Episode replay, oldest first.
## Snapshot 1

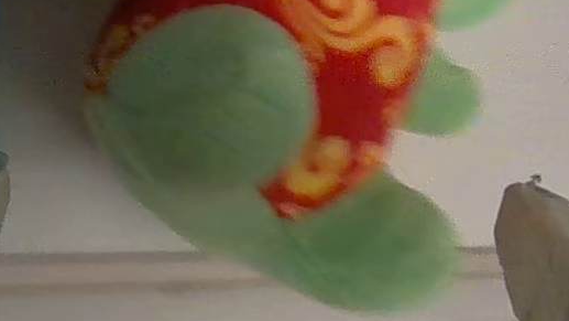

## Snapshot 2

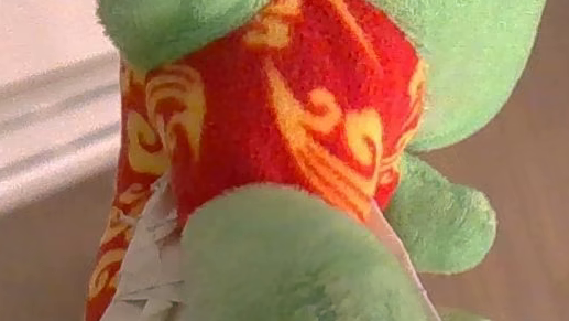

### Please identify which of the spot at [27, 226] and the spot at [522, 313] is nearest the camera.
spot at [27, 226]

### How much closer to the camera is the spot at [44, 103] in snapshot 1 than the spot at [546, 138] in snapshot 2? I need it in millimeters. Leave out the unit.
1316

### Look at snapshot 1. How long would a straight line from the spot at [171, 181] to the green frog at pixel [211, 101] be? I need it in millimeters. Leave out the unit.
26

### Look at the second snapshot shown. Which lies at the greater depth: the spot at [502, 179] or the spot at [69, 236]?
spot at [502, 179]

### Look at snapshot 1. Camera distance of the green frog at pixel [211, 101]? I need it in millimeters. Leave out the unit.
162

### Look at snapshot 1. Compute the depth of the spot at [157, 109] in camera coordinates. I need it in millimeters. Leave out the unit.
168

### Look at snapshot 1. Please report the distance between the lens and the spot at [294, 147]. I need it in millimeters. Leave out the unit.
170

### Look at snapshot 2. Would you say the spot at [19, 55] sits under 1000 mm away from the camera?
yes

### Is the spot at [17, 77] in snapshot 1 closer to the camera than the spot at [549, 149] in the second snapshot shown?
yes

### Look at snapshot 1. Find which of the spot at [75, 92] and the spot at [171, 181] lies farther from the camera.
spot at [75, 92]

